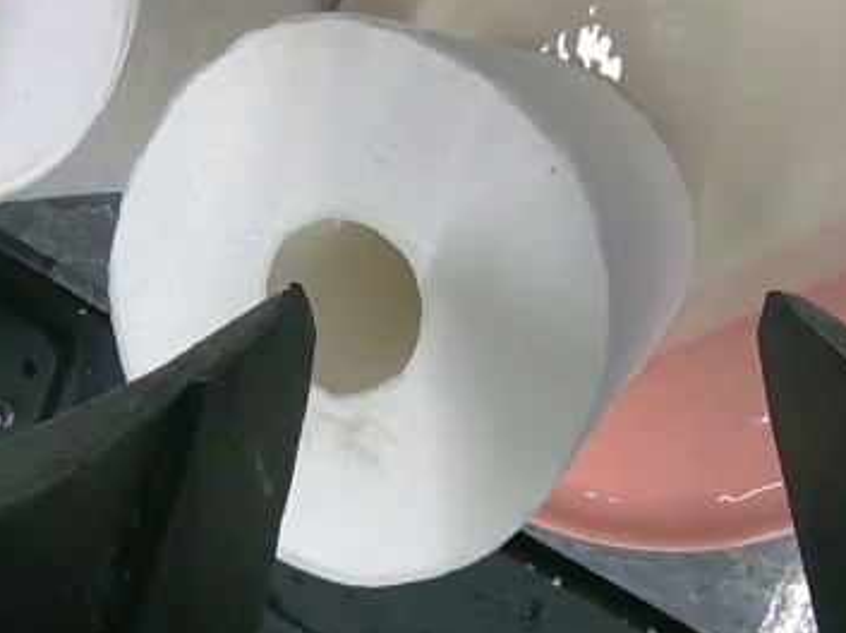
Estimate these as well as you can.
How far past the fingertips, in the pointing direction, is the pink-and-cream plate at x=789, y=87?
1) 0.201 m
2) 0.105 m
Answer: 2)
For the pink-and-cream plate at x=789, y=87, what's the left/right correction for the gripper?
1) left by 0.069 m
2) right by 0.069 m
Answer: 2)
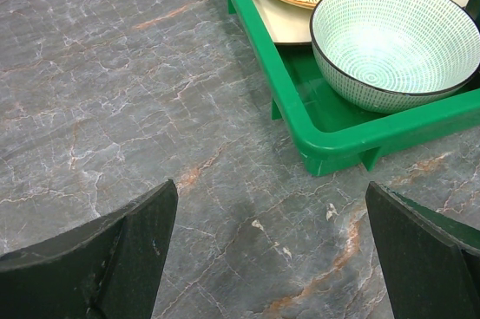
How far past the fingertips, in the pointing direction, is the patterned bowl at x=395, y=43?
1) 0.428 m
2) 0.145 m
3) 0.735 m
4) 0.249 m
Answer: 2)
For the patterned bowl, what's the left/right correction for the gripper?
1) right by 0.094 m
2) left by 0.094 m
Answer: 1)
